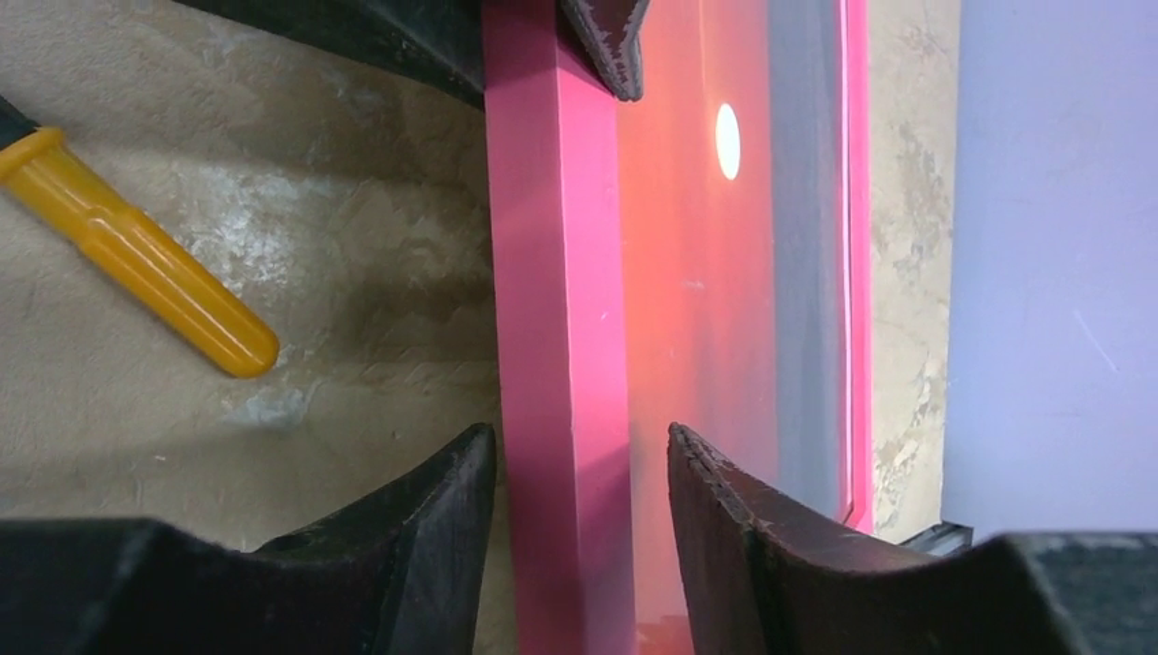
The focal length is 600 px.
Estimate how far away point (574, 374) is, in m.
0.116
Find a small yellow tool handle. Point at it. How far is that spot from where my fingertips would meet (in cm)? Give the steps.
Where the fingertips would meet: at (582, 441), depth ≈ 14.8 cm
Small yellow tool handle: at (45, 176), depth ≈ 12.9 cm
Forward = object depth − fingertip depth = 12.9 − 14.8 = -1.9 cm
Right of the fingertips ≈ -11.8 cm
Down from the fingertips ≈ -6.1 cm
Distance = √(forward² + right² + down²) = √((-1.9)² + (-11.8)² + (-6.1)²) = 13.4 cm
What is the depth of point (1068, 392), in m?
0.525
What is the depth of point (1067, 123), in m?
0.531
